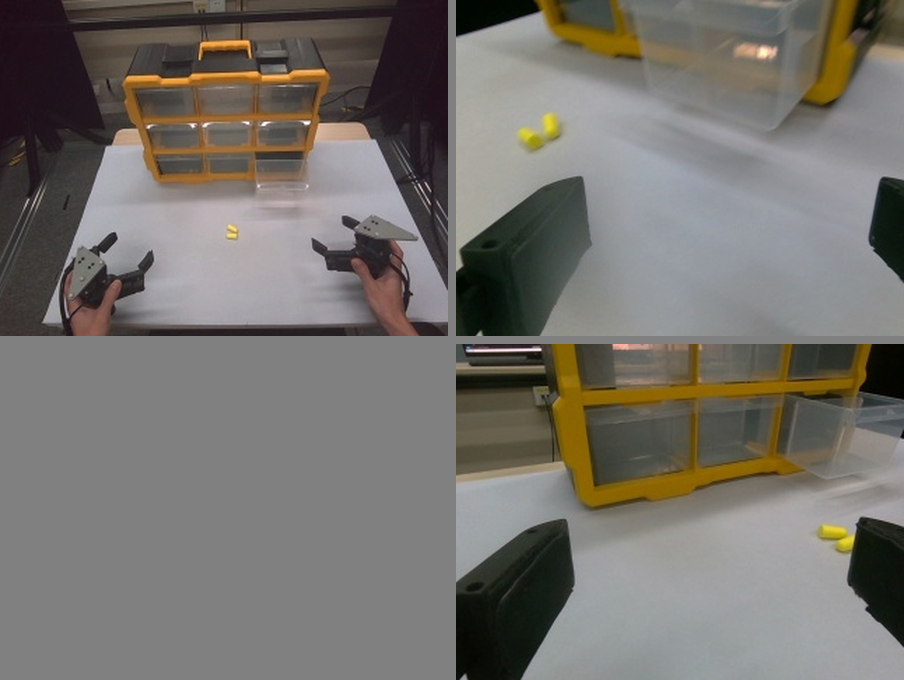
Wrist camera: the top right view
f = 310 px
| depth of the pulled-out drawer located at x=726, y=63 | 19.1 cm |
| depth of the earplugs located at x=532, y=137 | 24.4 cm |
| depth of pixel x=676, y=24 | 19.7 cm |
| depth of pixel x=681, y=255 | 16.2 cm |
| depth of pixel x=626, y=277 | 15.7 cm |
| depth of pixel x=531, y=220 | 7.0 cm |
